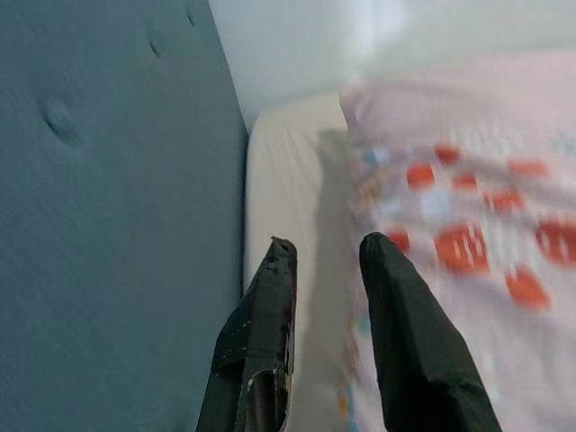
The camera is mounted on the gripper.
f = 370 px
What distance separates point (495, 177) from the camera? approximately 28.7 cm
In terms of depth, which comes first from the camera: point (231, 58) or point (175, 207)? point (175, 207)
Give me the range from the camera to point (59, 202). approximately 18.5 cm
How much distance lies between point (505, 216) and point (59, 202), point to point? approximately 27.7 cm
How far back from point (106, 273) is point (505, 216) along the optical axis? approximately 4.6 cm
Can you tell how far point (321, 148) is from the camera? approximately 71.1 cm
